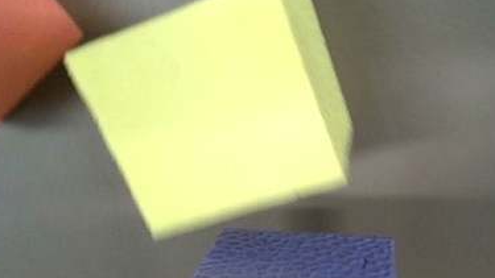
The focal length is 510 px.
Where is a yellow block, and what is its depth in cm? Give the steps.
Location: (213, 98)
Opposite edges: (179, 8), (257, 209)
Size in the image = √((257 − 179)² + (209 − 8)²) = 216 px
Physical size ≈ 6.0 cm
Depth = focal length × physical size ÷ size in the image = 510 × 6.0 ÷ 216 = 14.2 cm
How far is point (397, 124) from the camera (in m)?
0.203
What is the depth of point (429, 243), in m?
0.223
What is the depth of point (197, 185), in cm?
15.3
